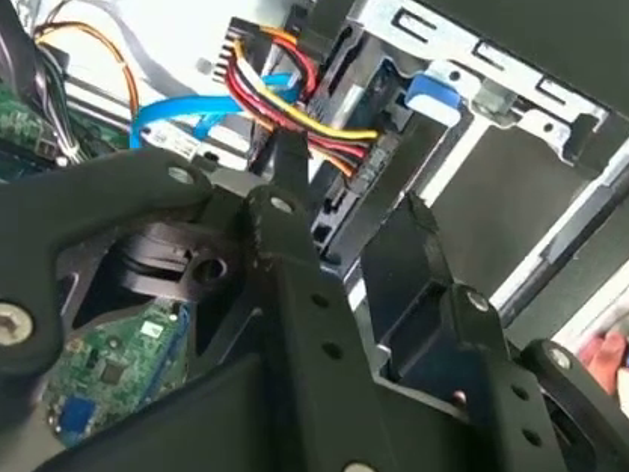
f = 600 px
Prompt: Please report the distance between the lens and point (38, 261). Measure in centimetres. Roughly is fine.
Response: 7

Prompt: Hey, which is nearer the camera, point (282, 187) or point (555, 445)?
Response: point (555, 445)

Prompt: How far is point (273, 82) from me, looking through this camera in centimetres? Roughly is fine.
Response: 24

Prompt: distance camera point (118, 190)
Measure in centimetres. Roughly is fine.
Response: 9

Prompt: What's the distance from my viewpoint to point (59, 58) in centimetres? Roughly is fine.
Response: 32

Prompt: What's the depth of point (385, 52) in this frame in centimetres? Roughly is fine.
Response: 19

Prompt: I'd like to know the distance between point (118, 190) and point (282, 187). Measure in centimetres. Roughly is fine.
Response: 4

